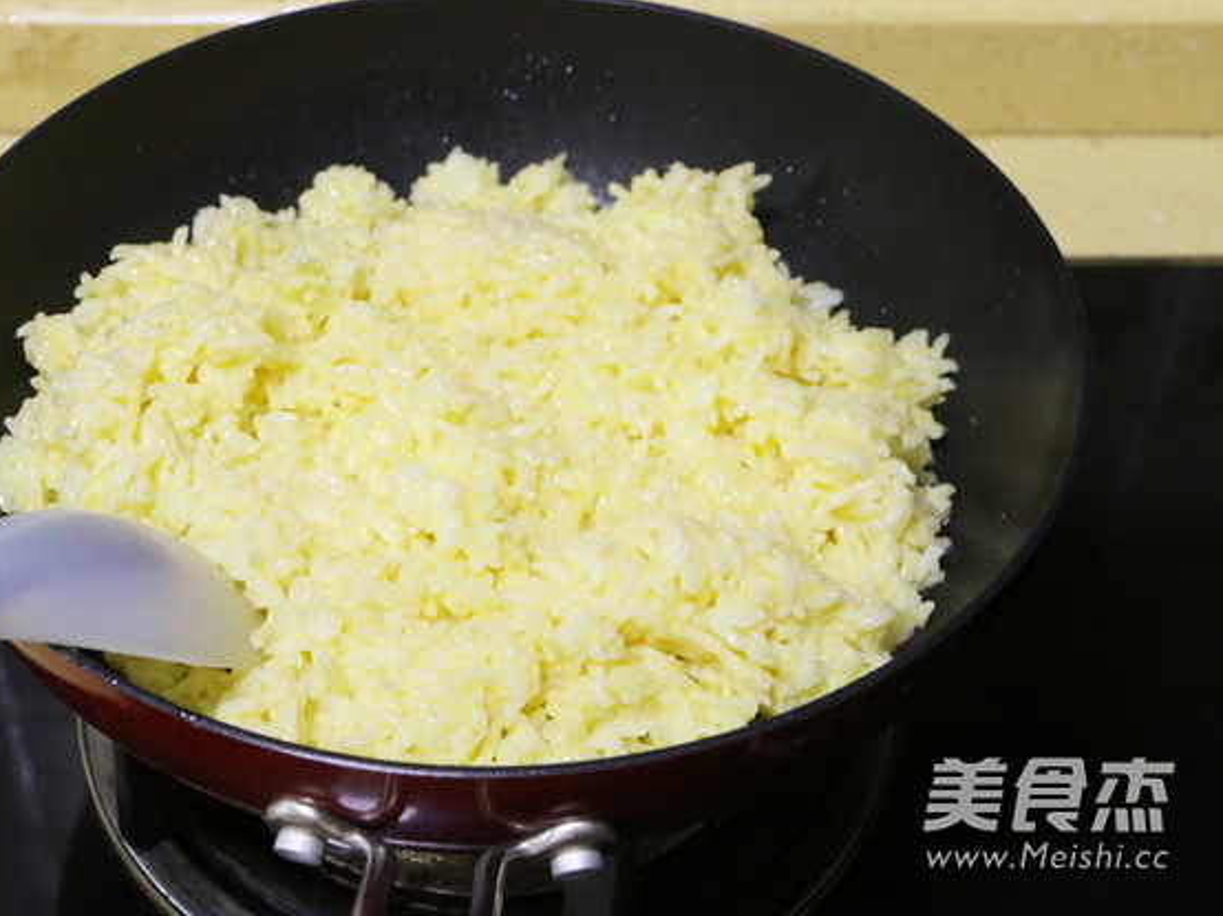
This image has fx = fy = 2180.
Prompt: I'm trying to tell which is farther from the camera, the black frying pan or the yellow egg fried rice.
Response: The black frying pan.

Prompt: What's the straight distance from the yellow egg fried rice at (502,462) over to the black frying pan at (513,115)?
Response: Around 14 centimetres.

